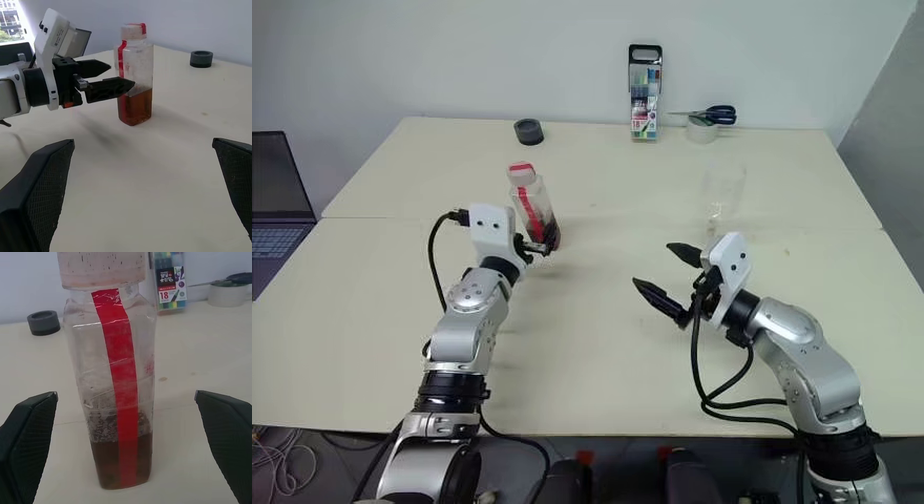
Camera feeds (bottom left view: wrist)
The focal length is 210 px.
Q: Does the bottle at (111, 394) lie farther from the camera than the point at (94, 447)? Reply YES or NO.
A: NO
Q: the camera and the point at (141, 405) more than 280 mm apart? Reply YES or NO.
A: NO
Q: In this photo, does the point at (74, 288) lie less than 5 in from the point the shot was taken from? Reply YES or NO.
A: YES
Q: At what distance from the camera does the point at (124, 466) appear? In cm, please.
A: 14.4 cm
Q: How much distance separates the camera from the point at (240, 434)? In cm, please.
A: 7.1 cm
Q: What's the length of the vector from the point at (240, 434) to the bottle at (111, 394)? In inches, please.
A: 2.5 in
